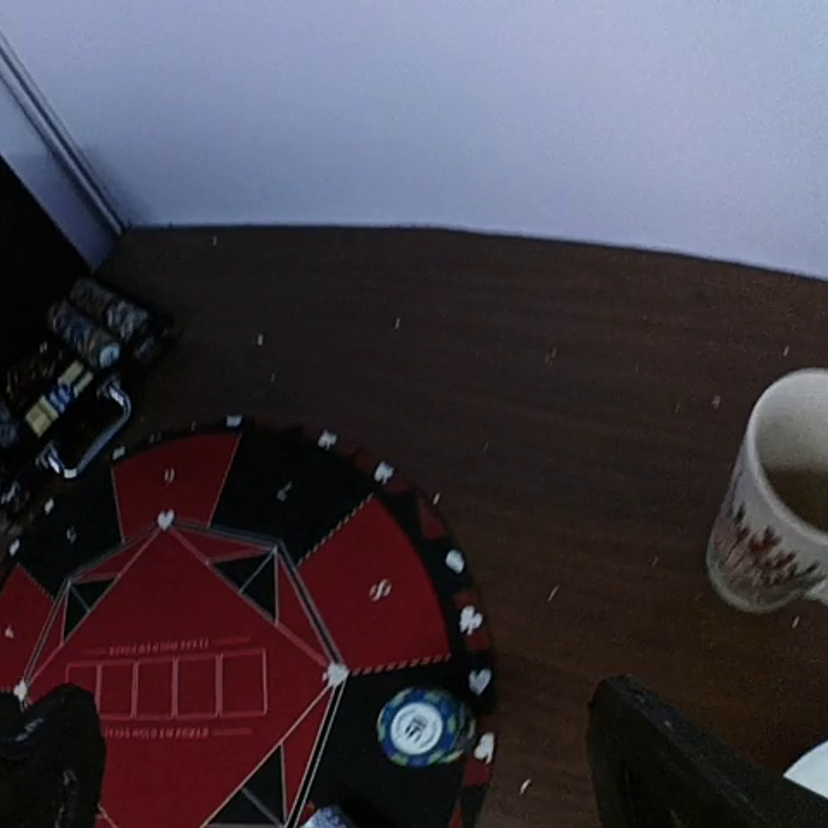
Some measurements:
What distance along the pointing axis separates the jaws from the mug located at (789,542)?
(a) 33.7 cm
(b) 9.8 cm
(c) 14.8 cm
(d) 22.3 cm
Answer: (b) 9.8 cm
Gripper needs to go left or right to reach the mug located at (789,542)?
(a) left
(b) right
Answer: (b) right
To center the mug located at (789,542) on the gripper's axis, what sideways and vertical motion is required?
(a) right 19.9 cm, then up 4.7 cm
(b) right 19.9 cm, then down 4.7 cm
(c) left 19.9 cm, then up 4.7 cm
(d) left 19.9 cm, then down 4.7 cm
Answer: (b) right 19.9 cm, then down 4.7 cm
